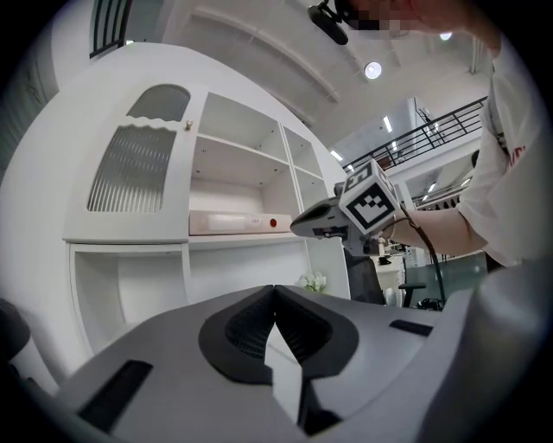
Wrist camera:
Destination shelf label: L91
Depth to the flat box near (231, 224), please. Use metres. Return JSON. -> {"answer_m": 0.31}
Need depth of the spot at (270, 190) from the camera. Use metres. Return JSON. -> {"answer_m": 0.63}
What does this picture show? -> A wide-angle view from a gripper facing a white shelving cabinet, with a person's arm holding another device with a patterned marker cube on the right.
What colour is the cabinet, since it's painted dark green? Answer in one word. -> White
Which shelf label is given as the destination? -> L91
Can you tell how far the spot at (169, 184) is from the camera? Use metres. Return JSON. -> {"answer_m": 0.23}
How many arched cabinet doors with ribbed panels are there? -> Just one
